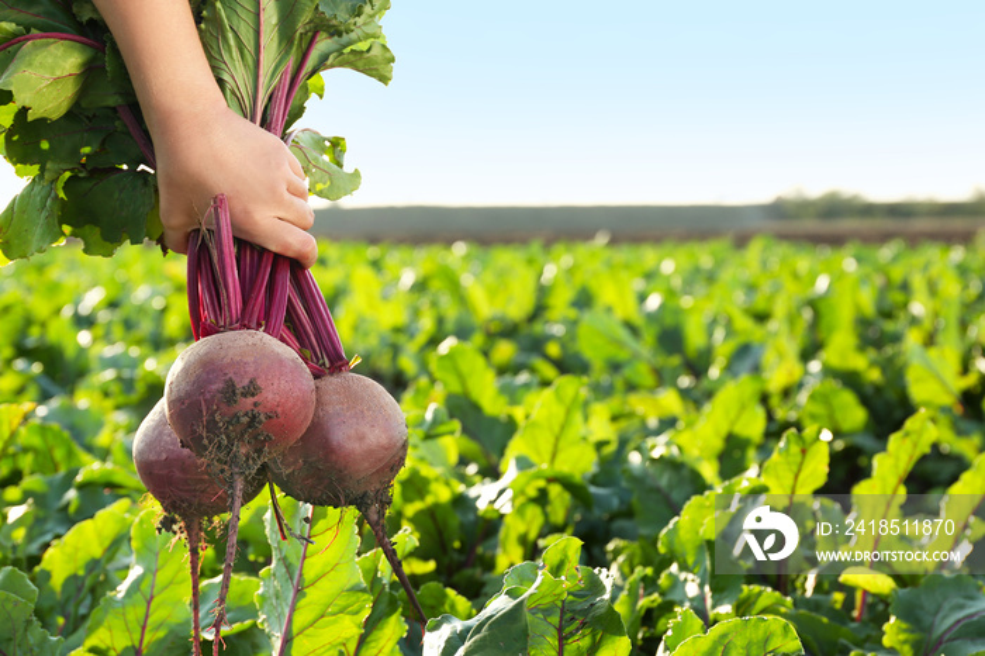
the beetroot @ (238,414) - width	8 cm
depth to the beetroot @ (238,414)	67 cm
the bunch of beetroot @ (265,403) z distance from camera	67 cm
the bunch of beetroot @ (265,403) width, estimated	15 cm
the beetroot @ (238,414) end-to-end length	19 cm
